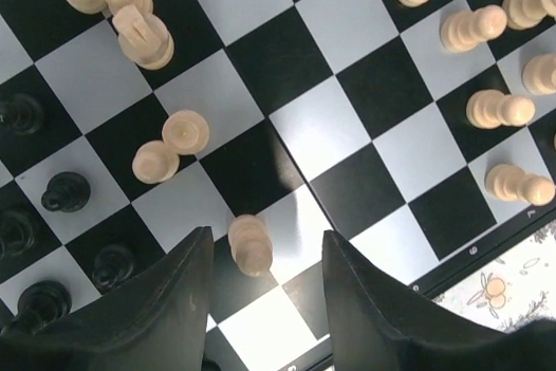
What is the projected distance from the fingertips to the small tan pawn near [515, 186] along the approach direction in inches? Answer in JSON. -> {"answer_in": 1.4}
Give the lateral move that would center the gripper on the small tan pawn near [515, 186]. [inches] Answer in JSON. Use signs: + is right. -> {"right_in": 3.9}
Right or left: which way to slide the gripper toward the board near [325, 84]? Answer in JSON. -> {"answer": "right"}
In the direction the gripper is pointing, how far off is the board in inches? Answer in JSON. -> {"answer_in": 2.6}
